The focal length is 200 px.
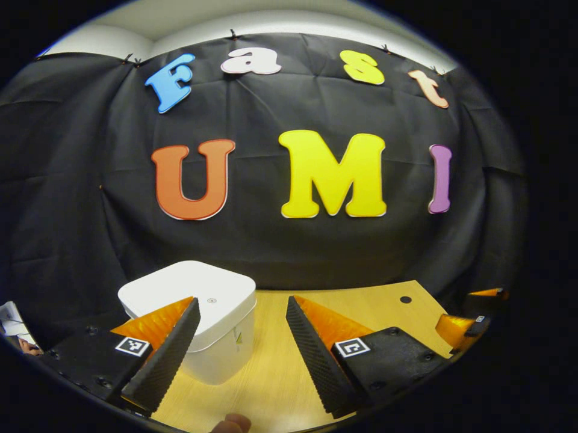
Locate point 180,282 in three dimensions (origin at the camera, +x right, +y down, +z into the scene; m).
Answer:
(-0.184, 0.132, 0.278)

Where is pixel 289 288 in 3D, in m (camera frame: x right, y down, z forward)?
(0.013, 0.301, 0.664)

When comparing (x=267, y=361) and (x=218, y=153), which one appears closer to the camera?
(x=267, y=361)

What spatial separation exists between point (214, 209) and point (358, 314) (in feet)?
2.007

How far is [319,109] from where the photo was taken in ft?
1.770

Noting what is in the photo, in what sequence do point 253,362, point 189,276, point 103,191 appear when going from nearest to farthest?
1. point 189,276
2. point 253,362
3. point 103,191

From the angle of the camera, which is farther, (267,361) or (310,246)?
(310,246)

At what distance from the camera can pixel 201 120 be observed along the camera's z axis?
20.46 inches

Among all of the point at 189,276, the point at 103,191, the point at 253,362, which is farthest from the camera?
the point at 103,191

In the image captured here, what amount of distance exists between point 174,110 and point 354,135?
0.630 m

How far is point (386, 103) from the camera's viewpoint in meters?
0.561

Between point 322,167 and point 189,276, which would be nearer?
point 189,276

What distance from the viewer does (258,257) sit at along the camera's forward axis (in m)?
0.597

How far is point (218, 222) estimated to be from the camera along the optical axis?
22.25 inches

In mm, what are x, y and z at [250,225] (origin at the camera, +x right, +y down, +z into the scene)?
(-115, 32, 573)

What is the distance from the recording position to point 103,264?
495mm

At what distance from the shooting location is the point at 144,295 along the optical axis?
214mm

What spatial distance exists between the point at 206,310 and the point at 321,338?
202 millimetres

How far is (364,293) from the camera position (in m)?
0.657

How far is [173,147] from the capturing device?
1.706 feet

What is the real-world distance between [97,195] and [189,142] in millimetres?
481

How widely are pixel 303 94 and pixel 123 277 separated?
1.111 m

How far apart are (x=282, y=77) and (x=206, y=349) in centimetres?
84.8
